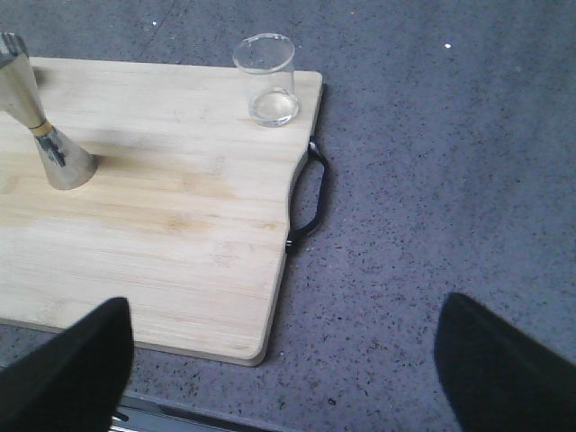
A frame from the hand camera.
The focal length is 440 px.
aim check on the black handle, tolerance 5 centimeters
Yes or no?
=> Yes
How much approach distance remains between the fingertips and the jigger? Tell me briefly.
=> 24.3 centimeters forward.
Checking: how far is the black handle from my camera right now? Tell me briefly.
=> 37.0 centimeters, roughly.
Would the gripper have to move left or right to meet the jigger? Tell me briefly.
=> I'm going with left.
